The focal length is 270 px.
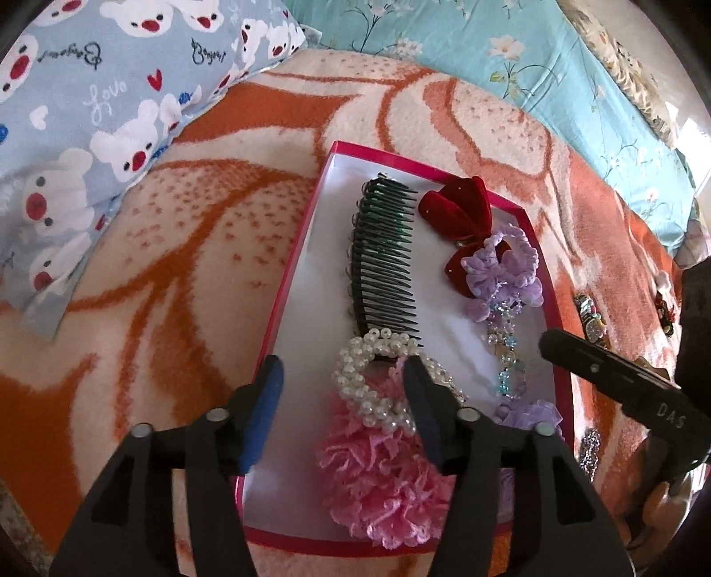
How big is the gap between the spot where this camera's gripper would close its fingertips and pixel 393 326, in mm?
50

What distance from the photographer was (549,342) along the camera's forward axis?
12.1 cm

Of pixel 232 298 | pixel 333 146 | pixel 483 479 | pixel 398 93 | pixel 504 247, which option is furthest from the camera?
pixel 398 93

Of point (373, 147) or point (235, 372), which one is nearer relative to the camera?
point (235, 372)

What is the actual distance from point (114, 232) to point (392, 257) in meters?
0.22

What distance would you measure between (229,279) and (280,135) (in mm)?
179

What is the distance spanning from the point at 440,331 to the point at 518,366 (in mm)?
75

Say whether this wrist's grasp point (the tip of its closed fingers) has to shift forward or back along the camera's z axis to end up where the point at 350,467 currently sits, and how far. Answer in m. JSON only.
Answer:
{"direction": "back", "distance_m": 0.031}

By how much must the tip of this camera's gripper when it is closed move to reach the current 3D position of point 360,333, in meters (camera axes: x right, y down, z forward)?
(0.011, -0.010, 0.027)

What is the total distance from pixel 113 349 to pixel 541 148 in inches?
23.94

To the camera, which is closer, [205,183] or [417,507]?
[417,507]

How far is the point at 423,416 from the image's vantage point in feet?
0.28

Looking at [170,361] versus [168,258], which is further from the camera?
[168,258]

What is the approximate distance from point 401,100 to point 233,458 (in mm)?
421

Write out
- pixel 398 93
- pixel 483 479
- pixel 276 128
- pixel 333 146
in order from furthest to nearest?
1. pixel 398 93
2. pixel 276 128
3. pixel 333 146
4. pixel 483 479

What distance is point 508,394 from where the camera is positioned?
16.0 centimetres

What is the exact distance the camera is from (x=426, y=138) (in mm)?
294

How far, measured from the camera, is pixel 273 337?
133 mm

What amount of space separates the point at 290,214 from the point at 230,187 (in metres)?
0.06

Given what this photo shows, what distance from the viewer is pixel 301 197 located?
212 millimetres

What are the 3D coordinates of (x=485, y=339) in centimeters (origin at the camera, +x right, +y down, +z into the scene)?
(10.5, 3.6, 17.9)

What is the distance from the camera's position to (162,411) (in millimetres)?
117

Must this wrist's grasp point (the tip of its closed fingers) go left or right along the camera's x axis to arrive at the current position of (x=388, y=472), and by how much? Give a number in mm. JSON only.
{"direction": "right", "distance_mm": 20}

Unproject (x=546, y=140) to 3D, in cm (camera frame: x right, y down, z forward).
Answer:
(35.9, -26.4, 32.5)

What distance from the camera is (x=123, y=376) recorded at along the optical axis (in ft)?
0.39

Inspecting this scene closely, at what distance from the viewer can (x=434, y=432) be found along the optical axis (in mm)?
73

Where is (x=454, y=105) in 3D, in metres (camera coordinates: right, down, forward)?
(0.176, -0.291, 0.331)
